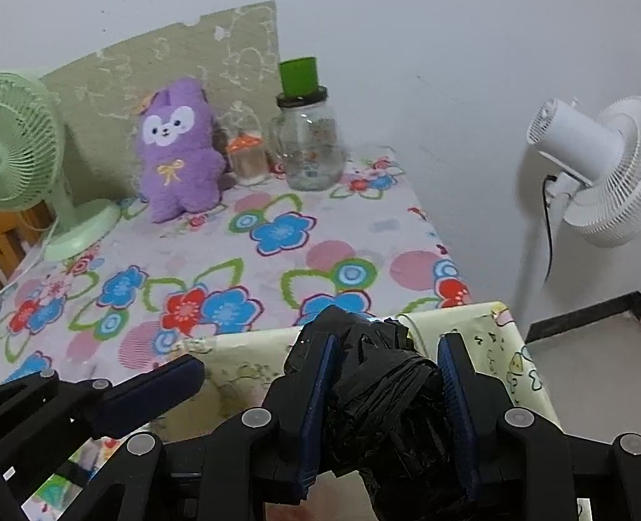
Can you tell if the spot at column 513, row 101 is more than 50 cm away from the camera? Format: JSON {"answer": true}
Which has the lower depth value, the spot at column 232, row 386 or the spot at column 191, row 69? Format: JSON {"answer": "spot at column 232, row 386"}
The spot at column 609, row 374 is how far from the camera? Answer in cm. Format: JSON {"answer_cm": 90.6}
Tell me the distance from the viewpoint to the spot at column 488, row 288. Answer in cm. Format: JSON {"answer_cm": 88.8}
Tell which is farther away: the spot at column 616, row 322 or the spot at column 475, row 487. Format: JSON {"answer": "spot at column 616, row 322"}
